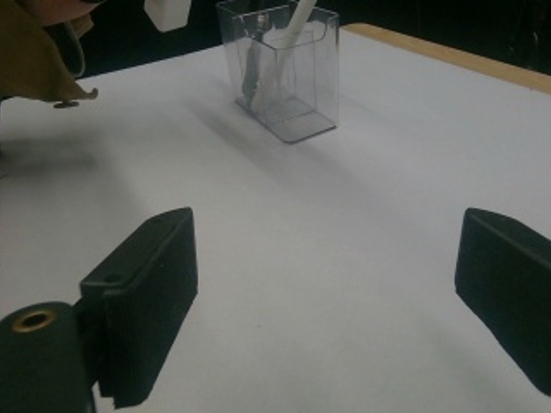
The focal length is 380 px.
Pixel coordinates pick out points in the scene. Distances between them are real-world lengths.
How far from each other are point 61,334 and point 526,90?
1.556 ft

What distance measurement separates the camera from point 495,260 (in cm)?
7.1

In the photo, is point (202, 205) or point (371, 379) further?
point (202, 205)

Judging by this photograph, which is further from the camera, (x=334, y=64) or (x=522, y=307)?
(x=334, y=64)

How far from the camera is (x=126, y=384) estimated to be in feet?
0.224

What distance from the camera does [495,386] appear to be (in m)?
0.166

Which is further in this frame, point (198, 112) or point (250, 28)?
point (198, 112)

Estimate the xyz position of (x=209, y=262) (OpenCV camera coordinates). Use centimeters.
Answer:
(-4.2, 3.6, 24.3)

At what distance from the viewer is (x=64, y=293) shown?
0.767 feet

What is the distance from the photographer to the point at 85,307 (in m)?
0.067

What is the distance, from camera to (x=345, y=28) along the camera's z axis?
0.652 metres

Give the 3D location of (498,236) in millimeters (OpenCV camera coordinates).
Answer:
(43, 6, 70)

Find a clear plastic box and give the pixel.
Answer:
(284, 69)

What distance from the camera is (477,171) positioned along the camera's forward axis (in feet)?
0.950

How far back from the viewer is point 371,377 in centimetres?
17.5

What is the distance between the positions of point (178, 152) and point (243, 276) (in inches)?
6.68

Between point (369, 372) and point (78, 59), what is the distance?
341mm

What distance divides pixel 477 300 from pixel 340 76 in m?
0.425
